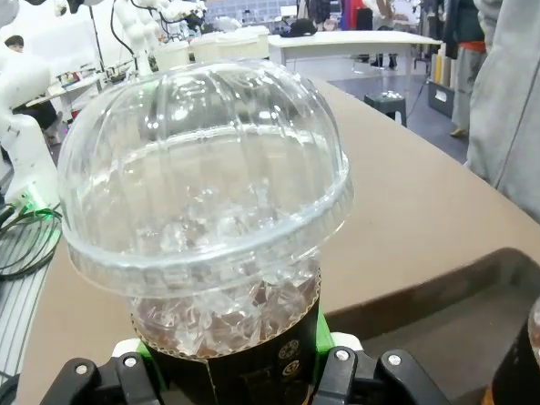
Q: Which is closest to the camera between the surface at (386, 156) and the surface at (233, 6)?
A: Pretty sure it's the surface at (386, 156).
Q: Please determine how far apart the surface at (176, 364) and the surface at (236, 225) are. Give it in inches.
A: Roughly 1.9 inches.
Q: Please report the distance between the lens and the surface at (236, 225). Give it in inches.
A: About 3.1 inches from the camera.
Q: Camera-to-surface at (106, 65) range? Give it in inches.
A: The depth is 92.4 inches.
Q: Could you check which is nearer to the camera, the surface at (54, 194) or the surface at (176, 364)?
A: It's the surface at (176, 364).
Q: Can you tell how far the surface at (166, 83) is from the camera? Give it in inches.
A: The camera is 3.2 inches from the surface at (166, 83).
